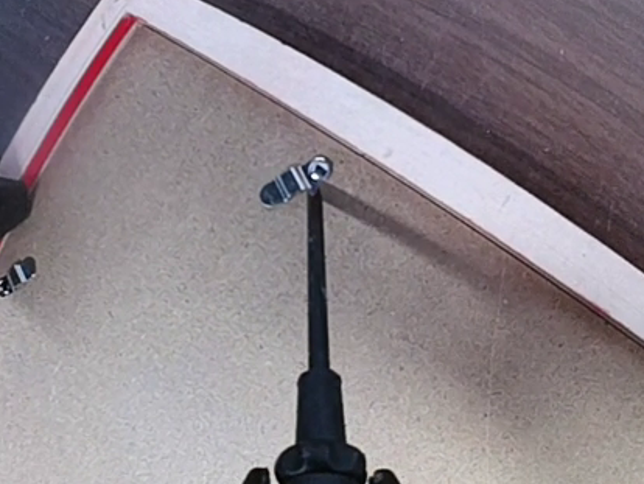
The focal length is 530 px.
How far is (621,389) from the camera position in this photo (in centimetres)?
13.4

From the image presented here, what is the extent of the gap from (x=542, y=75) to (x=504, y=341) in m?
0.085

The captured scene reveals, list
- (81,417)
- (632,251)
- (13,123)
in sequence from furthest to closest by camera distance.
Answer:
(13,123) → (81,417) → (632,251)

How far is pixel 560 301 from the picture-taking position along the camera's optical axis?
0.141 m

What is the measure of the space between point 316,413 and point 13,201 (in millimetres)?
142

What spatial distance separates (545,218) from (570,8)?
0.076m

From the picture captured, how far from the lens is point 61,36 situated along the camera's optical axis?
0.197m

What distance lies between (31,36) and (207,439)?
0.614 ft

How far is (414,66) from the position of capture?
164 millimetres

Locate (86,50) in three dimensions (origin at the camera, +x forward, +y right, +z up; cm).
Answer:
(18.4, -9.3, 7.4)

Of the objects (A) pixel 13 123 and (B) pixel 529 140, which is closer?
(B) pixel 529 140

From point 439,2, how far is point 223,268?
4.50 inches

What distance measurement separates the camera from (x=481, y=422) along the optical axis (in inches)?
5.59

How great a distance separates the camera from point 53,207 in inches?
7.30

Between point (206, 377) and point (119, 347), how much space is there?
3.5cm

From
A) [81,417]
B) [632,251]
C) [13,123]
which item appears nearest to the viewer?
[632,251]

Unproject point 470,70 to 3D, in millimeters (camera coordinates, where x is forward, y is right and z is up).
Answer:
(160, 48, 55)

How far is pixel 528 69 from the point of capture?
0.156 m

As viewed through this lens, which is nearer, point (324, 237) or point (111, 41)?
point (324, 237)

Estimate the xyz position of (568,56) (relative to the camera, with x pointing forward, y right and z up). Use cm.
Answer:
(15.3, 8.1, 6.0)

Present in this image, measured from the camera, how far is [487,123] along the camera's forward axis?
15.7cm

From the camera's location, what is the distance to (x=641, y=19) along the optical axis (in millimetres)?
148

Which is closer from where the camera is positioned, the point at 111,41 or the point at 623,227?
the point at 623,227
